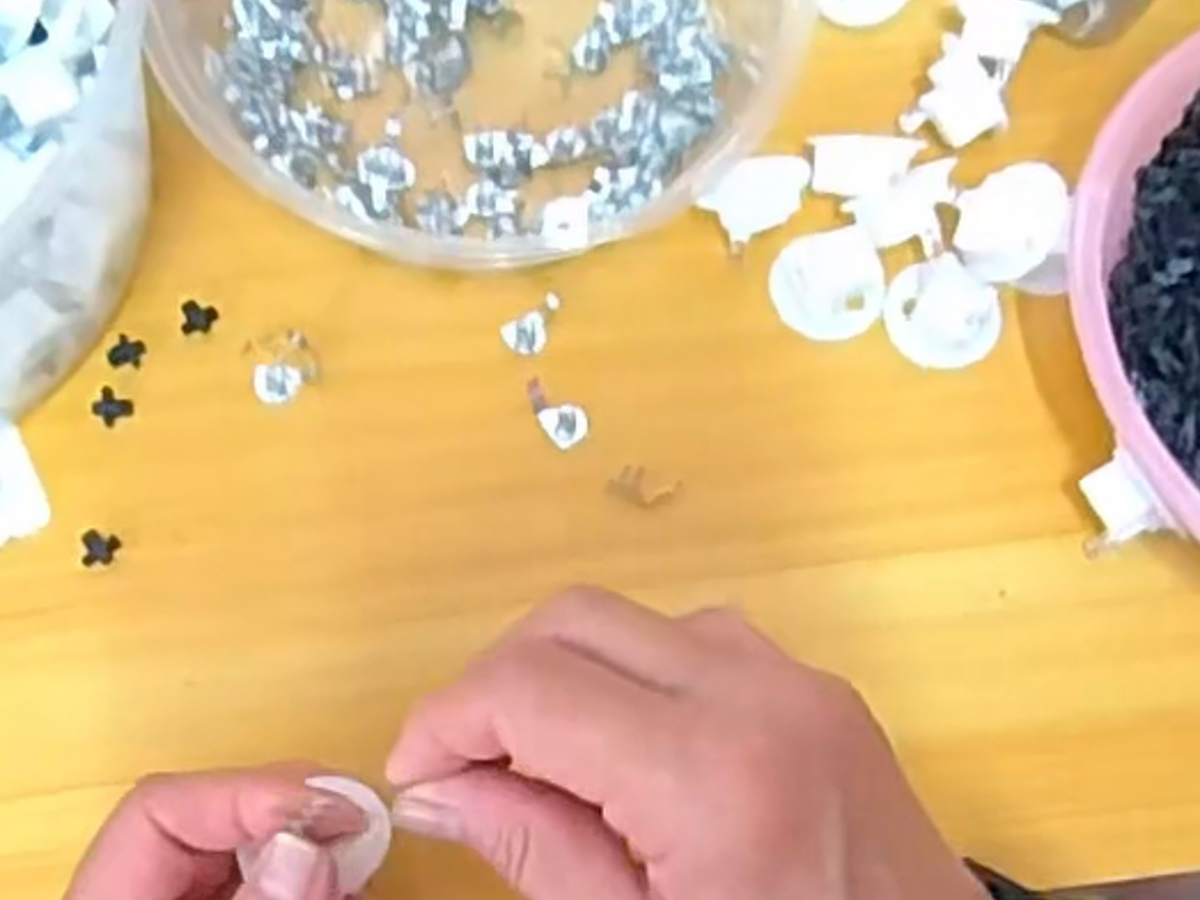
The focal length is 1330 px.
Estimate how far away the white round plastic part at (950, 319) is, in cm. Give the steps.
Edge pixels: (882, 313), (1003, 313)
Real size ~ 3.5 cm
Size in the image = 1003 - 882 = 121 px
Depth = focal length * real size / size in the image = 1330 * 3.5 / 121 = 38.5 cm
